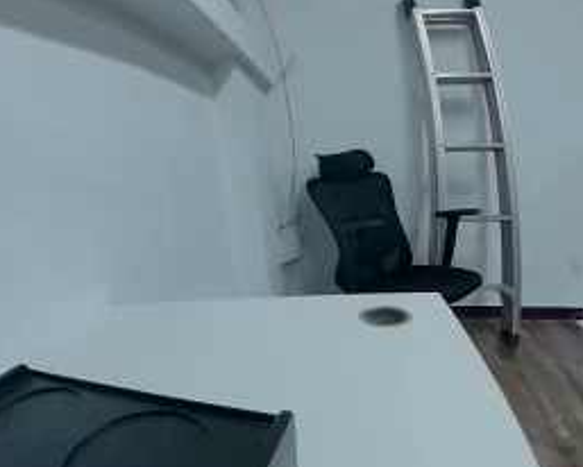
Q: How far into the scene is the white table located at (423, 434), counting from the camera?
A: I'd say 0.24 m.
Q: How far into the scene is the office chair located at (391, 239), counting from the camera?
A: I'd say 2.01 m.
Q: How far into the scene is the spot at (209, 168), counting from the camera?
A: I'd say 1.35 m.
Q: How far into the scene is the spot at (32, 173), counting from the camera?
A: I'd say 0.49 m.
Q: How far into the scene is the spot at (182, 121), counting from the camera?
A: I'd say 1.15 m.
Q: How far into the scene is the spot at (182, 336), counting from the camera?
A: I'd say 0.44 m.
